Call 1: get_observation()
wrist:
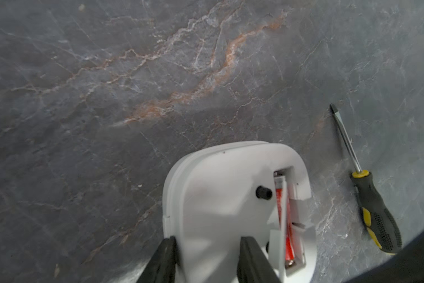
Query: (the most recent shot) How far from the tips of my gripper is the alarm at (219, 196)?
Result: 1.0 in
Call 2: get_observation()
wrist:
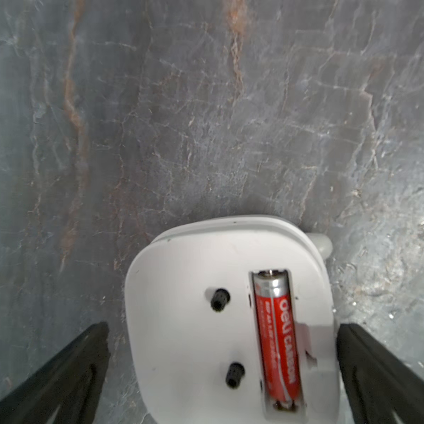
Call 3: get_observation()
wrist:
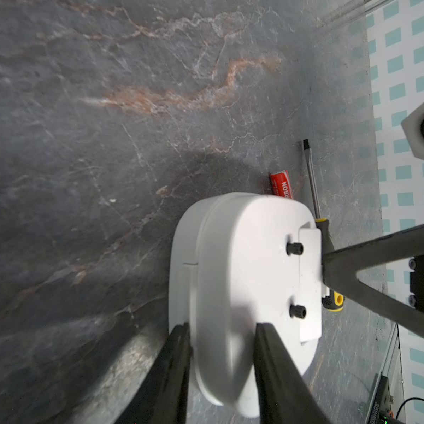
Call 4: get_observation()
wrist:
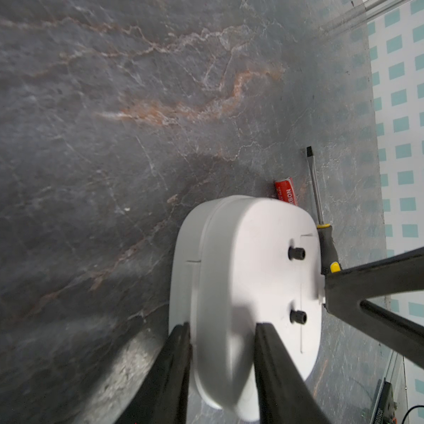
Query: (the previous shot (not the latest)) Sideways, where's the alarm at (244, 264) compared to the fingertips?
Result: right: 0.4 in
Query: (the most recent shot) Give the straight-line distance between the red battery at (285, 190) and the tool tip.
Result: 4.7 in
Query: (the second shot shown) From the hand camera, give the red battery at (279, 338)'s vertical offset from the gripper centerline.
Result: up: 0.1 in
